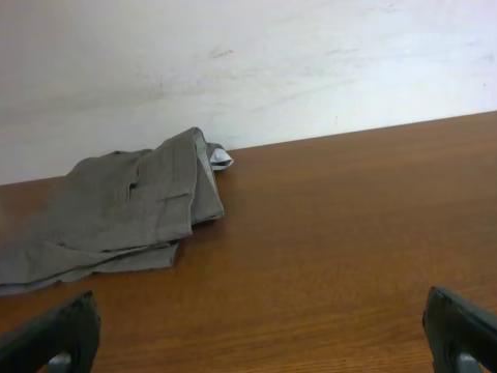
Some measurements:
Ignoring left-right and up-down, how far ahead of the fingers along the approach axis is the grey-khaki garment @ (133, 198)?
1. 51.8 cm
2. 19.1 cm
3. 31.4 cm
3
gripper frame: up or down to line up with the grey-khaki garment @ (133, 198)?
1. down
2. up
1
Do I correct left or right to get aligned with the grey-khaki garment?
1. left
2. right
1
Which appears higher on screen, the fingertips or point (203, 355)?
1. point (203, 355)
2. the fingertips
2
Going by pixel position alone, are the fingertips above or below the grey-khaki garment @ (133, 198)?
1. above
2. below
2
